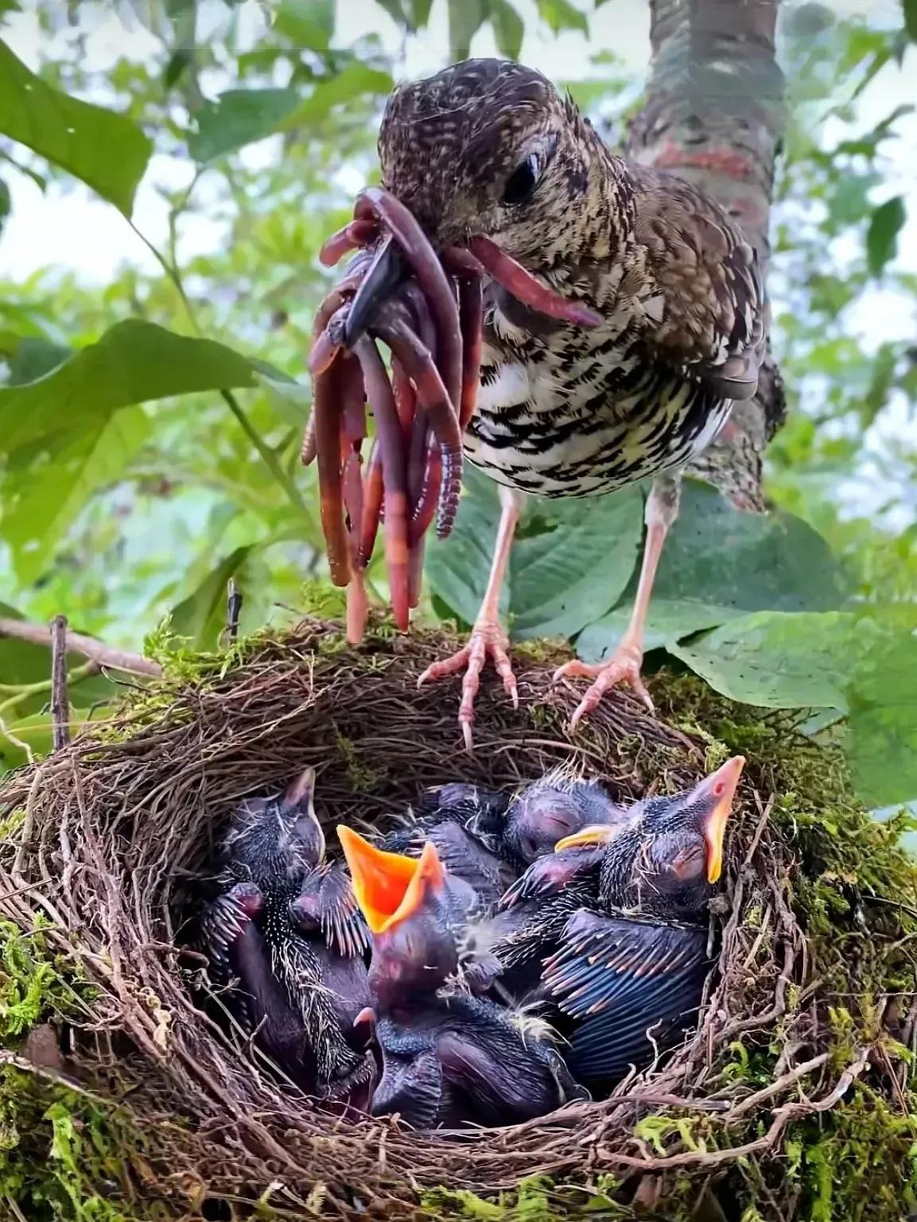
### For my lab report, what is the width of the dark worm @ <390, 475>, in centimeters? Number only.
0.5

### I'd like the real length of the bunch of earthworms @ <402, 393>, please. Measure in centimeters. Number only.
9.4

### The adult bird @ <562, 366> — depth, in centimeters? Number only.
40.4

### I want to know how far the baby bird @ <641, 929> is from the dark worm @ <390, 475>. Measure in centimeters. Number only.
14.4

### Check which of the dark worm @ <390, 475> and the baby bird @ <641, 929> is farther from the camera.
baby bird

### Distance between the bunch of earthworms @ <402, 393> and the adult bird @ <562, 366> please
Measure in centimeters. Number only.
9.0

